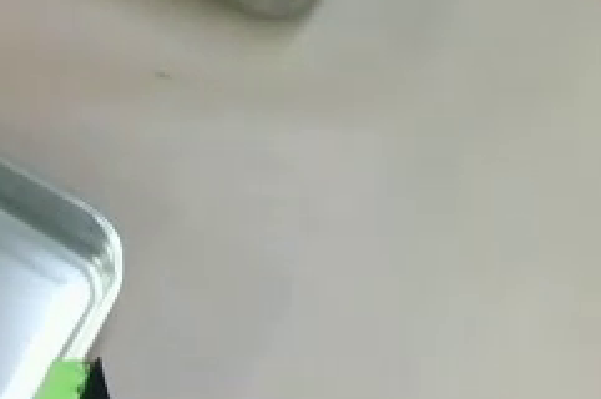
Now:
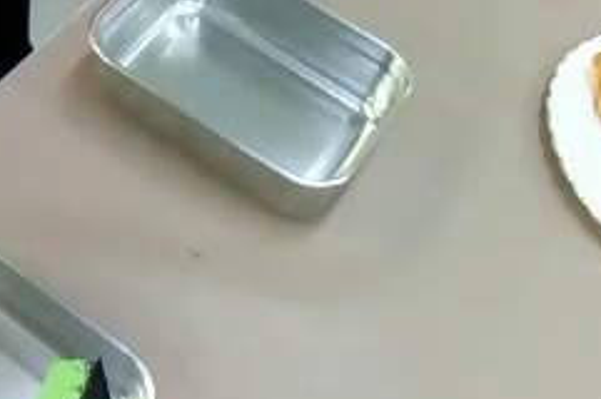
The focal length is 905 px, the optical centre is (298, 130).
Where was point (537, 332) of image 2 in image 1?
[571, 123]
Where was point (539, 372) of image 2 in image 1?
[578, 170]
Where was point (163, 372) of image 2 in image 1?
[133, 225]
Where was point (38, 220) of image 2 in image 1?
out of view
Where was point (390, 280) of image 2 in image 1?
[395, 78]
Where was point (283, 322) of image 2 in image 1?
[274, 142]
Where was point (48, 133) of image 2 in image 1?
out of view
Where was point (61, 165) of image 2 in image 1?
out of view
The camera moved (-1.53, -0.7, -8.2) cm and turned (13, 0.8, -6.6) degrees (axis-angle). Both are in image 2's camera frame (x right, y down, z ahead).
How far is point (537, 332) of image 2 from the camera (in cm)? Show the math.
In image 1: (571, 123)
Lens distortion: too large to triangulate
Depth by eye ≈ 54.6 cm
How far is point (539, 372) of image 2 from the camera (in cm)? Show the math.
In image 1: (578, 170)
Lens distortion: too large to triangulate
Depth by eye ≈ 53.1 cm
